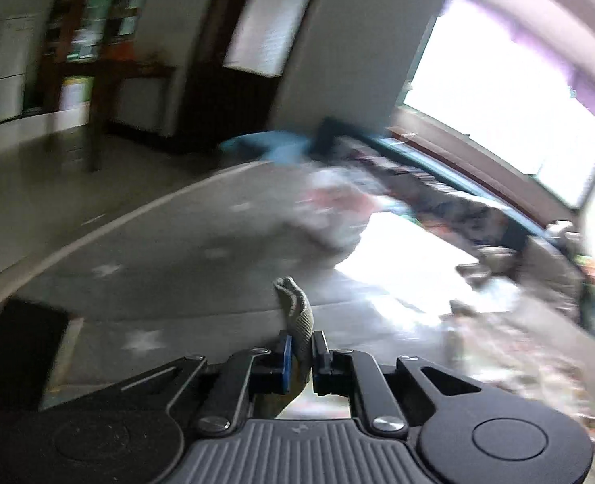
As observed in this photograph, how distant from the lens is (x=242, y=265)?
12.03 inches

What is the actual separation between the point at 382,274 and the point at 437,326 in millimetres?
102

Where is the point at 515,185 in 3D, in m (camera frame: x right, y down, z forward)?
(1.872, -0.527, 2.050)

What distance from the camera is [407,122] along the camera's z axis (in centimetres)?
218.2

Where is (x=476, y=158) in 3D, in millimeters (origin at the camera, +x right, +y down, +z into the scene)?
(1472, -716, 2100)

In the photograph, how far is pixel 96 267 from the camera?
22.7 centimetres

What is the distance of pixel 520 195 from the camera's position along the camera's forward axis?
2.05 metres

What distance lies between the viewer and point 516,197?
206.4cm

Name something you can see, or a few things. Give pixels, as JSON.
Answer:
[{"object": "dark flat phone", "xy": [17, 344]}]

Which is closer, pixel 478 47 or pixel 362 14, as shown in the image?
pixel 362 14

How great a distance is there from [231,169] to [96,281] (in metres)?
0.36

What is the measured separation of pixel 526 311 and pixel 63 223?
6.181 feet

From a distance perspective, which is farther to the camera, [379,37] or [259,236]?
[379,37]

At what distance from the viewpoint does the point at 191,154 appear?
2.48 m

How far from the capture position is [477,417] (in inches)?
2.02

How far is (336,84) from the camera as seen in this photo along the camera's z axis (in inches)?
69.04

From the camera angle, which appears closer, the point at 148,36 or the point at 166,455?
the point at 166,455

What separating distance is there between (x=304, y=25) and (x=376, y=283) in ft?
6.57
